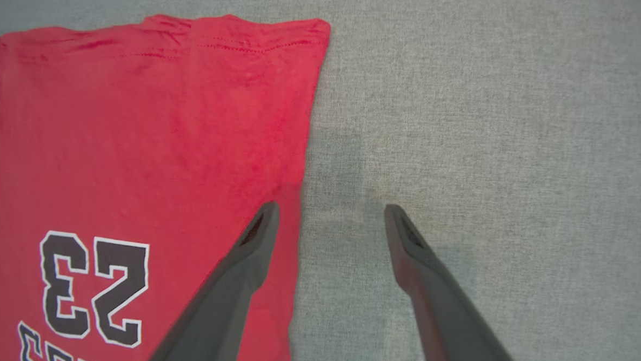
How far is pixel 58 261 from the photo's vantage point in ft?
0.58

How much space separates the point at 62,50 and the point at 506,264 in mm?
331

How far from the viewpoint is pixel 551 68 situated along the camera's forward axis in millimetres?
165

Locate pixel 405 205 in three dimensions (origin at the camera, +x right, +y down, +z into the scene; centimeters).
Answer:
(5.2, 1.5, 16.3)

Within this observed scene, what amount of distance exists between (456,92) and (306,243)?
134 mm

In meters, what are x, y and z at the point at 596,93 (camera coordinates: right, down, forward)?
(0.178, -0.056, 0.163)

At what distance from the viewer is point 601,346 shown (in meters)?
0.17

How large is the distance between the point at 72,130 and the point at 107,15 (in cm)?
8.4

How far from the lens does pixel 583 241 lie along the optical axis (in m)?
0.16

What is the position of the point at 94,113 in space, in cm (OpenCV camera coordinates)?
(-15.2, -4.5, 17.4)

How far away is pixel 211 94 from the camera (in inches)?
6.73

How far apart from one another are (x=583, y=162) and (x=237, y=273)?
0.700 feet

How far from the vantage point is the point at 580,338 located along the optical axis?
16.5 cm

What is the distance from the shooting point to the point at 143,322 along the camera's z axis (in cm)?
17.2

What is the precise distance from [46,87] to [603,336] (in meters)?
0.42

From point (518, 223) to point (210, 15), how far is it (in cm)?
24.1

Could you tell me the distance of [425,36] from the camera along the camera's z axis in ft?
0.55

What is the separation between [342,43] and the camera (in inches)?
6.70
